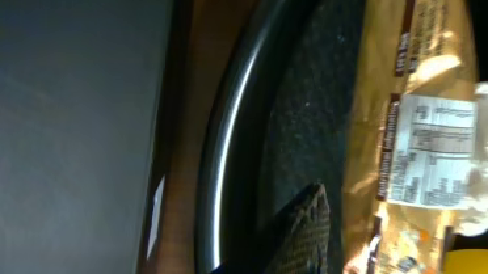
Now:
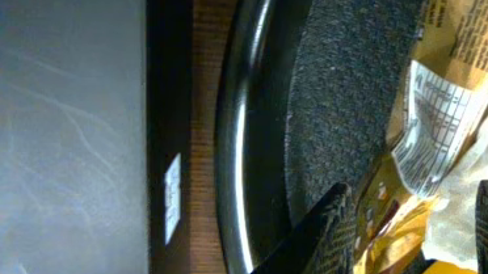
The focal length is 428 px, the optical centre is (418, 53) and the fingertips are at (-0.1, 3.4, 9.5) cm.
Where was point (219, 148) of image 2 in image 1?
[206, 160]
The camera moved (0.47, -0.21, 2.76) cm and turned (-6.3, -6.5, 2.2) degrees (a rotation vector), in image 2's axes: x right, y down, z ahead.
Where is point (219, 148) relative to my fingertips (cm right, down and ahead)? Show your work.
Same point in image 1: (206, 160)
Lens distortion: small
With the camera's turn undone = (206, 160) rotated by (6.3, 6.5, -2.2) degrees = (270, 114)
Shift in x = 270 - 219 = 51 px
Pixels from centre = 270 - 418 = -148 px
Depth = (focal length · move right - pixels from centre · move ahead) / shift = (428 · 0.47 - (-148) · 2.76) / 51 = (201.16 - (-408.48)) / 51 = 609.64 / 51 = 12.0 cm
Right of the camera = (x - centre x) · depth / focal length = (219 - 418) · 12.0 / 428 = -5.6 cm
Down from the camera = (y - centre y) · depth / focal length = (148 - 53) · 12.0 / 428 = 2.7 cm
Offset = (right, down, depth) - fingertips = (-5.6, 2.7, 12.0) - (-0.1, 3.4, 9.5) = (-5.5, -0.7, 2.5) cm
Between the fingers? no
